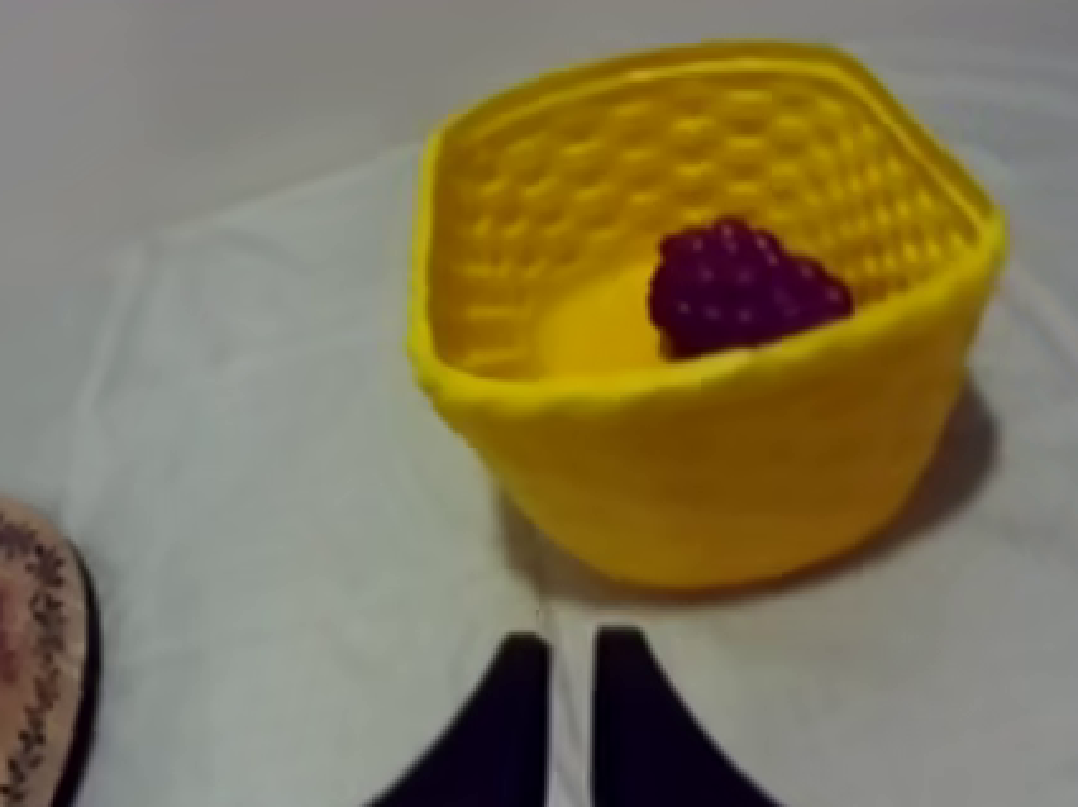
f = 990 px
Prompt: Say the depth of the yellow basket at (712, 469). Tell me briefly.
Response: Measured from the camera, the yellow basket at (712, 469) is 26.8 centimetres away.

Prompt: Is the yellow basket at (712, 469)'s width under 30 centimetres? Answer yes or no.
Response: Yes.

